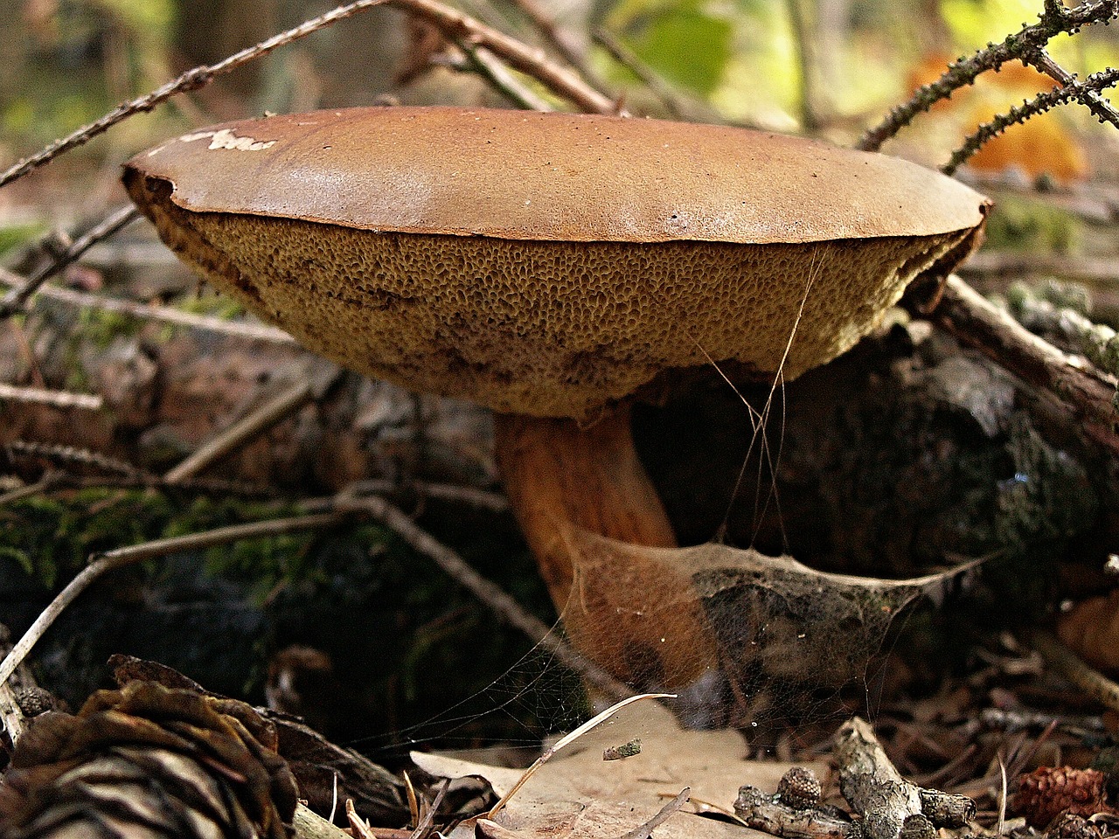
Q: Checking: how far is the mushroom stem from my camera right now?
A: 14.0 cm
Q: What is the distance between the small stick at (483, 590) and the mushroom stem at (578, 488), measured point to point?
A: 2.3 cm
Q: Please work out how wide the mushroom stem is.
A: 2.2 cm
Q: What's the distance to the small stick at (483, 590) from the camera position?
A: 15.1 cm
